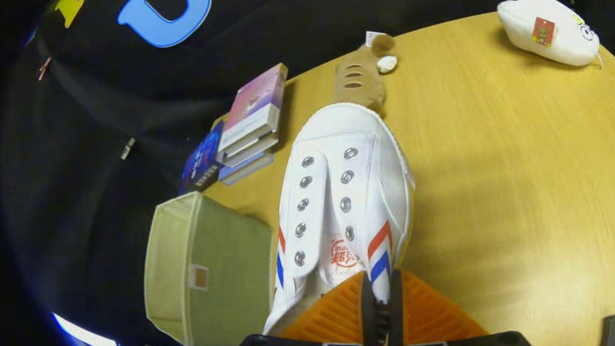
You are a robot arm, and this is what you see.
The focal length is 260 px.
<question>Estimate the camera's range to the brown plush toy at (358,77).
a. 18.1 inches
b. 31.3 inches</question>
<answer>a. 18.1 inches</answer>
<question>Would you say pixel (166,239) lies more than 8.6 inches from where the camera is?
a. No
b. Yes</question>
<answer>b. Yes</answer>
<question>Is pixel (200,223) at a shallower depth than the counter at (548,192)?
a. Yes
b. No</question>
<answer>b. No</answer>
